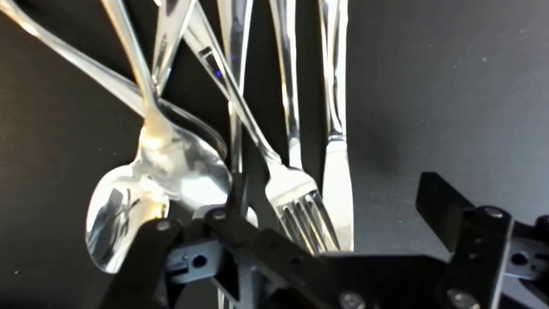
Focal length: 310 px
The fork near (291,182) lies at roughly 17.2 cm from the camera.
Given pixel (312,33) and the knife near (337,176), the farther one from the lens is the knife near (337,176).
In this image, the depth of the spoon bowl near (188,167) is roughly 15.5 cm.
